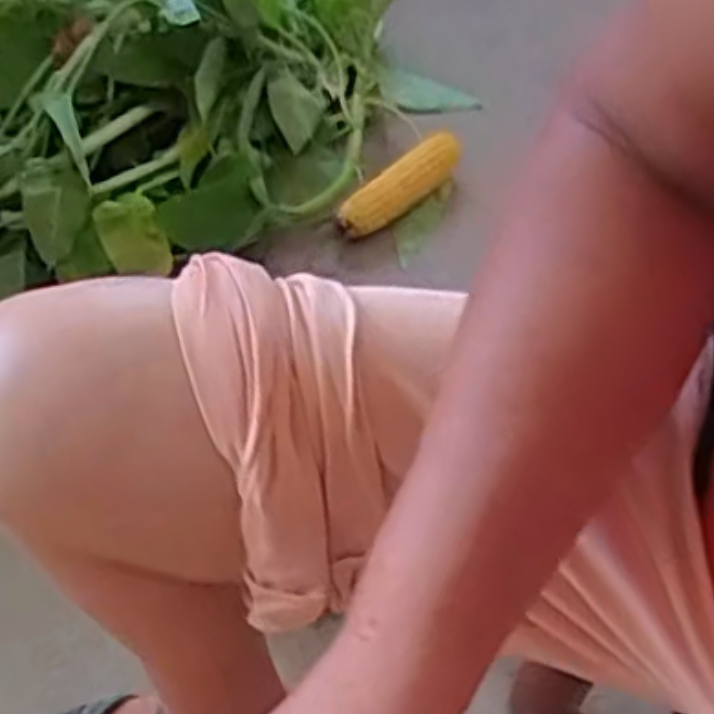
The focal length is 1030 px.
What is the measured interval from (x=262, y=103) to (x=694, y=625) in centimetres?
86.3

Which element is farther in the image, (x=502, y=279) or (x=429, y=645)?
(x=502, y=279)

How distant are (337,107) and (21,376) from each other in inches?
35.02

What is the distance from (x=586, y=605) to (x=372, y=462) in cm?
11.7

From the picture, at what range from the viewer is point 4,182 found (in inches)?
40.18

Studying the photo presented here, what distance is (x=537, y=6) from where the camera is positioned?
1.51 meters

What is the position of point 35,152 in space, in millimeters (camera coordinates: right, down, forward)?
(-311, -197, 1043)

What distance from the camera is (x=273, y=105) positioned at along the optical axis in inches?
45.27

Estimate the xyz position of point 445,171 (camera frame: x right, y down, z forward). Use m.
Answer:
(0.101, -0.207, 1.170)

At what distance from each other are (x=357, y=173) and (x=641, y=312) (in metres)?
0.84

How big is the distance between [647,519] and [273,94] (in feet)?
2.77

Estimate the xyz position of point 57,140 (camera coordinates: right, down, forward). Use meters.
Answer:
(-0.293, -0.212, 1.055)

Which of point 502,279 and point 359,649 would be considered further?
point 502,279

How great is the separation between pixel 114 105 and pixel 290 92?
19.2 cm

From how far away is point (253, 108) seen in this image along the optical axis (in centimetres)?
113.5

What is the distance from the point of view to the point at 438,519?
1.043 ft

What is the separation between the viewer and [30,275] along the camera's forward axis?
3.452 feet

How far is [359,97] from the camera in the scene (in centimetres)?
120.1

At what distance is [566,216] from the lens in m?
0.36

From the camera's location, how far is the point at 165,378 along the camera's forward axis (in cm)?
39.0
